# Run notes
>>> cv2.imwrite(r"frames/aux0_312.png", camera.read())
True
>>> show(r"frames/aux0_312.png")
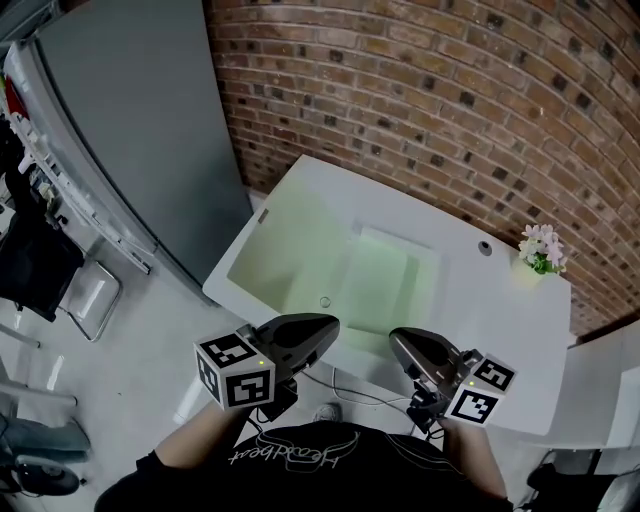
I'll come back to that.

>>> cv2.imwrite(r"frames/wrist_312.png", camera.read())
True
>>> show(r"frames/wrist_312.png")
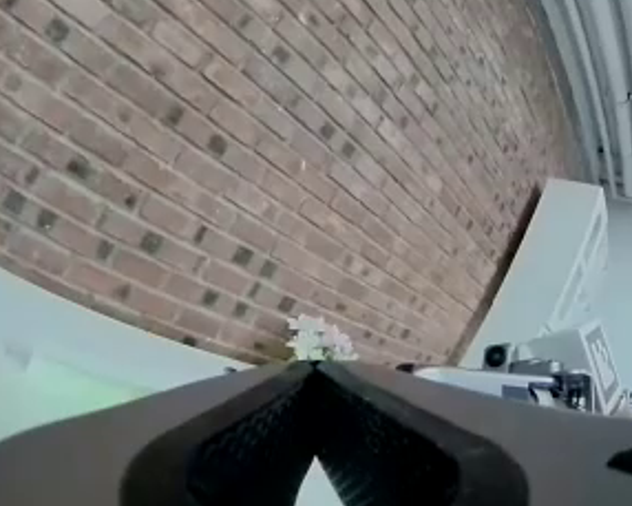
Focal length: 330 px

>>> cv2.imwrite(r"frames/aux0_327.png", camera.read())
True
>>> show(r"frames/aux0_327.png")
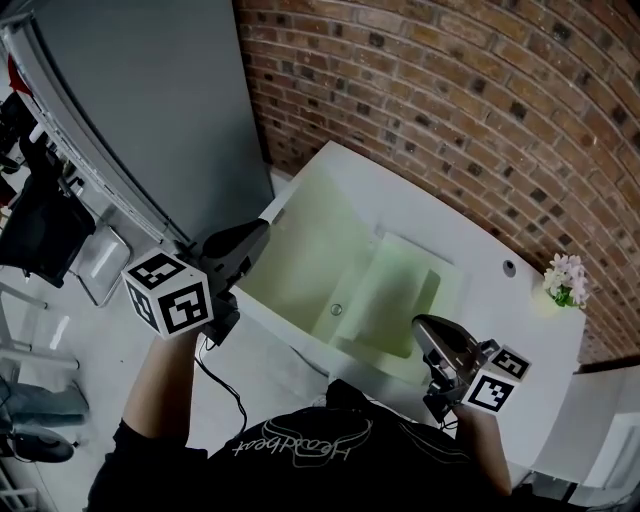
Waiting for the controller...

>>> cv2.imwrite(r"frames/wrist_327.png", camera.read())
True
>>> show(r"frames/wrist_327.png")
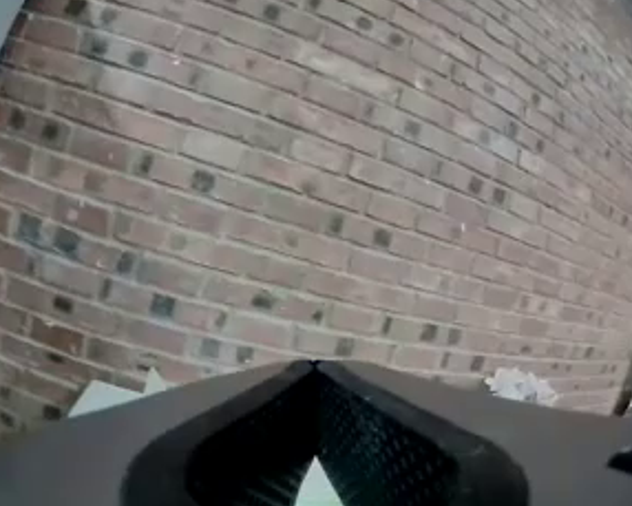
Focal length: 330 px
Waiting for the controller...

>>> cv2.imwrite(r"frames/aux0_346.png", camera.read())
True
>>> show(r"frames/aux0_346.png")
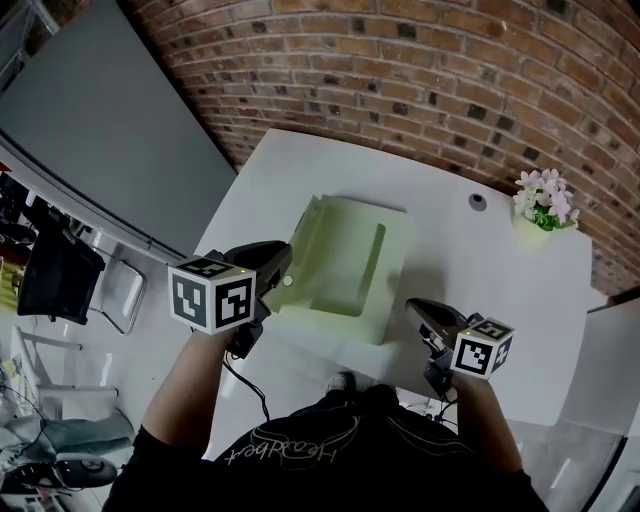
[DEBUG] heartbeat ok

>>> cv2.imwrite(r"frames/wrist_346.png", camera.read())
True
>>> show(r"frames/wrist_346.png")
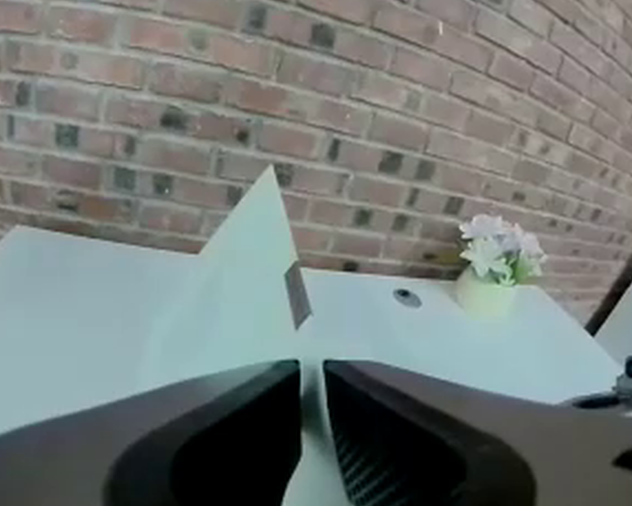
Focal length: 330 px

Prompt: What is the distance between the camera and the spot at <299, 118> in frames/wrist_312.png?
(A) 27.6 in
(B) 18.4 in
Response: A

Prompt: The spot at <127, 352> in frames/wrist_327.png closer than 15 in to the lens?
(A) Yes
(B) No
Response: B

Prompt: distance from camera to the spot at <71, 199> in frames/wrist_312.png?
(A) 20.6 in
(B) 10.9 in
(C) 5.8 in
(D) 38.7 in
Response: A

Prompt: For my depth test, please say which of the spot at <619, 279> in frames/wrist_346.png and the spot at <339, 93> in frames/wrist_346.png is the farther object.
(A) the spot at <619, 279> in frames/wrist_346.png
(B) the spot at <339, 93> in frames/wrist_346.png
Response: A

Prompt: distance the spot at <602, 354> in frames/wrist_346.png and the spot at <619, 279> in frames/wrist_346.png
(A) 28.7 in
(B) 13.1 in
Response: A

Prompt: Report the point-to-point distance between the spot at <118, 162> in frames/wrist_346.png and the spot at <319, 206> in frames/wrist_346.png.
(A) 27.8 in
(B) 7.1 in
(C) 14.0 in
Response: C

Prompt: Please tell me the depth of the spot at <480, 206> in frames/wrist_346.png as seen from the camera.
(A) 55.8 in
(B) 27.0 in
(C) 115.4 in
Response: B

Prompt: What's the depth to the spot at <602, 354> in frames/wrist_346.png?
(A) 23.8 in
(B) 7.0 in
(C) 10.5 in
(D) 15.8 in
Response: A

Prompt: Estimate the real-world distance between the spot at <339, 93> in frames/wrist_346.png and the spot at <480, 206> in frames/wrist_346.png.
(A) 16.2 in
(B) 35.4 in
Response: A

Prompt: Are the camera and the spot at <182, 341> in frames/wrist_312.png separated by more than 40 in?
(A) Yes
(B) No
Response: B

